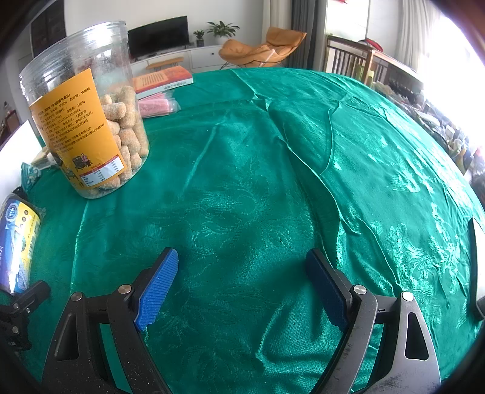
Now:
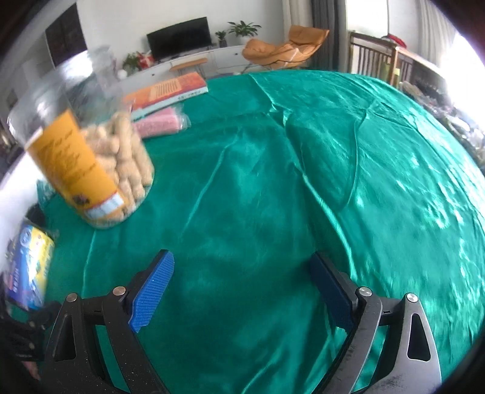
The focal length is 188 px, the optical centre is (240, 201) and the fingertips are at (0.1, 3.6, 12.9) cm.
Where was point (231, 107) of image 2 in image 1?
[216, 95]
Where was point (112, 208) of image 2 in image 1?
[111, 172]
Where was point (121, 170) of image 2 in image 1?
[123, 136]
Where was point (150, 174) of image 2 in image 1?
[146, 145]
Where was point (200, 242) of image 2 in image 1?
[200, 197]
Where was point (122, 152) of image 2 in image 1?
[127, 118]
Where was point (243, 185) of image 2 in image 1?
[235, 153]
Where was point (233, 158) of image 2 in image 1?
[224, 133]
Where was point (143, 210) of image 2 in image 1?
[139, 177]
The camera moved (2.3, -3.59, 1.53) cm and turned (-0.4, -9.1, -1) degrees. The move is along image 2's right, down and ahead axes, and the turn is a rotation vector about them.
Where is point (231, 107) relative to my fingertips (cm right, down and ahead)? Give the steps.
In image 1: (216, 95)
Lens distortion: too large to triangulate
Depth by eye: about 27.5 cm
Right of the camera: about -1.5 cm
Down from the camera: about -15.1 cm
From the fingertips = (right, down, depth) - fingertips = (-1.5, -15.1, 27.5) - (0.1, 3.6, 12.9) = (-1.6, -18.7, 14.6) cm
Is that point where the fingertips would close? no
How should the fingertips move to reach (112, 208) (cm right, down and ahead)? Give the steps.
In image 1: (111, 172)
Lens distortion: noticeable, but triangulation still works here
Without the rotation = (111, 172) rotated by (0.4, 9.1, 1) degrees = (151, 171)
Disparity in x = 151 - 112 = 39 px
Pixels from centre = 151 - 240 = -89 px
Depth = (focal length * move right - pixels from centre * move ahead) / disparity = (188 * 2.3 - (-89) * 1.53) / 39 = (432.4 - (-136.17)) / 39 = 568.57 / 39 = 14.6 cm
Right of the camera: about -12.0 cm
Down from the camera: about 0.7 cm
From the fingertips = (right, down, depth) - fingertips = (-12.0, 0.7, 14.6) - (0.1, 3.6, 12.9) = (-12.1, -2.9, 1.7) cm
Is that point where the fingertips would close? no
